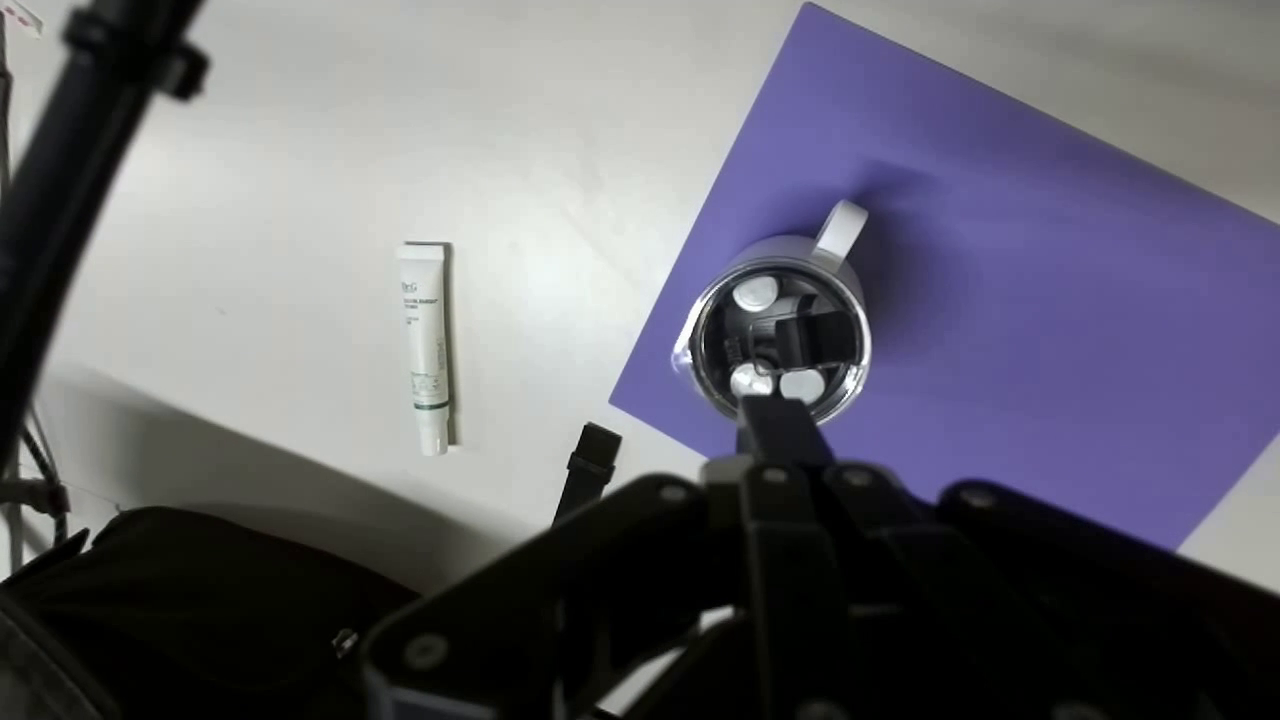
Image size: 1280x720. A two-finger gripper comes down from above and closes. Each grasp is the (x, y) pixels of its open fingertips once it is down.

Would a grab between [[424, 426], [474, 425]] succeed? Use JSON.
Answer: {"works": false, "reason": "off_balance"}

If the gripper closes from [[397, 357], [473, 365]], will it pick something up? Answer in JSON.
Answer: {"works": true}

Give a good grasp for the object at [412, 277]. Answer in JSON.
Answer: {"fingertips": [[406, 351], [462, 350]]}

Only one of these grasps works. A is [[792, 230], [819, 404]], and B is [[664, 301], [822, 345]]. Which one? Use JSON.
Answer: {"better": "A", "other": "finger_hits_object"}

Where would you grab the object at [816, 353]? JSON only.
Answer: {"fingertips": [[778, 231], [790, 389]]}

